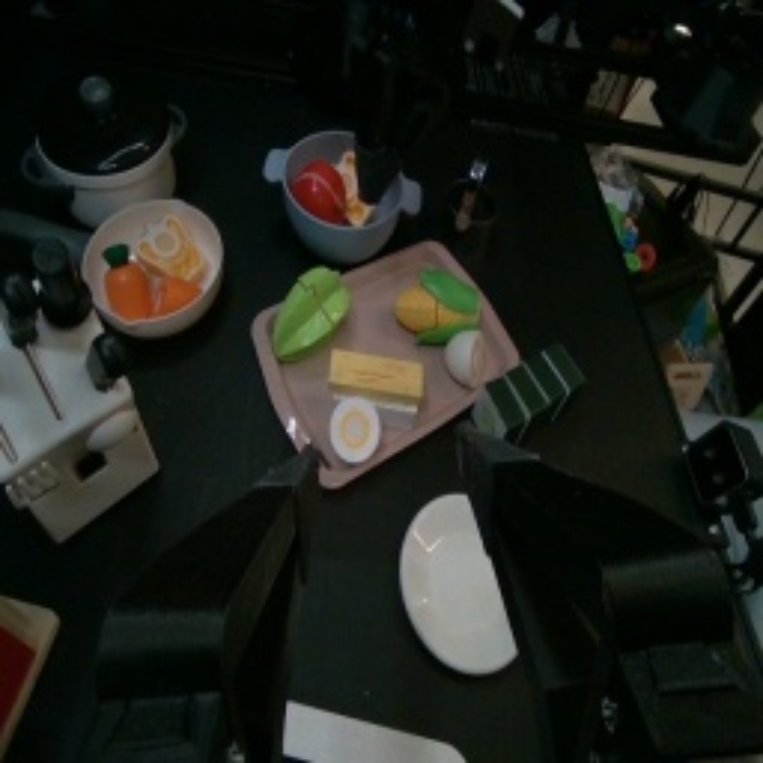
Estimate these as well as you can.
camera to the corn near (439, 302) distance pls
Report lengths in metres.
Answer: About 0.431m.
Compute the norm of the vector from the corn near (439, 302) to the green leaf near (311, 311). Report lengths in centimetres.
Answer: Estimated: 11.7cm.
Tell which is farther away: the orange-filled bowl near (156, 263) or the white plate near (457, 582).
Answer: My answer is the orange-filled bowl.
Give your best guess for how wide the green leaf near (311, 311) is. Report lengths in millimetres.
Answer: My estimate is 49mm.
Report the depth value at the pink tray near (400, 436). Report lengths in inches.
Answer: About 15.2in.
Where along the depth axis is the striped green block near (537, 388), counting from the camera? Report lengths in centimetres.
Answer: 39.5cm.
